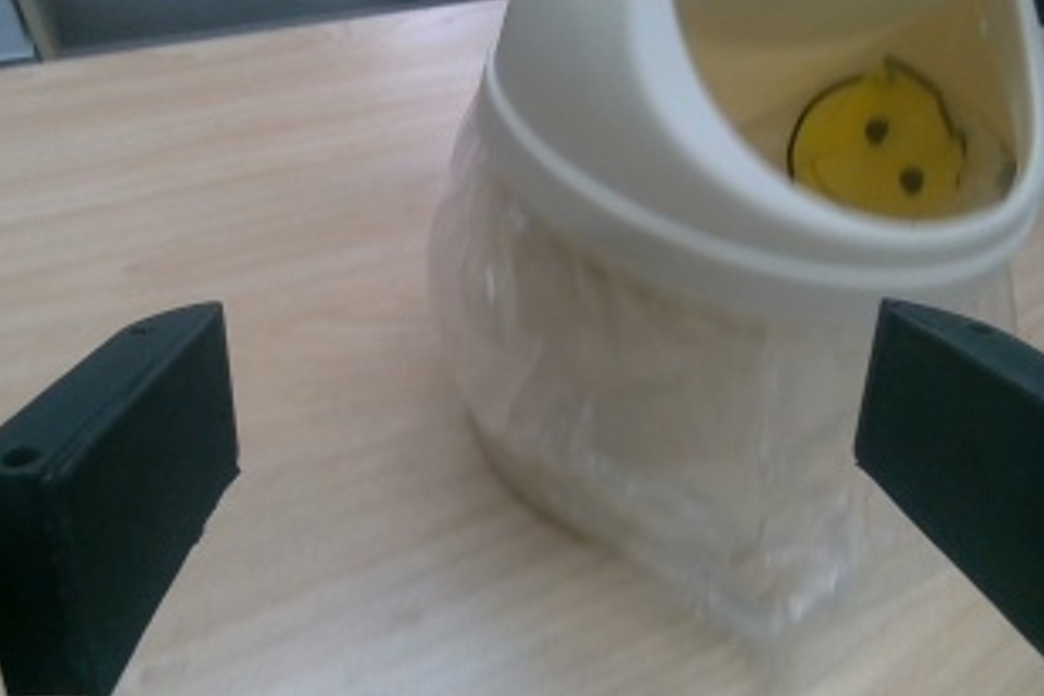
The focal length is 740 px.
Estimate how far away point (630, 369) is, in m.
0.168
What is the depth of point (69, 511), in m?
0.061
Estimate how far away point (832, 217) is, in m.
0.136
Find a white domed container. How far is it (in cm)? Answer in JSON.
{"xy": [660, 285], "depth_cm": 14.8}
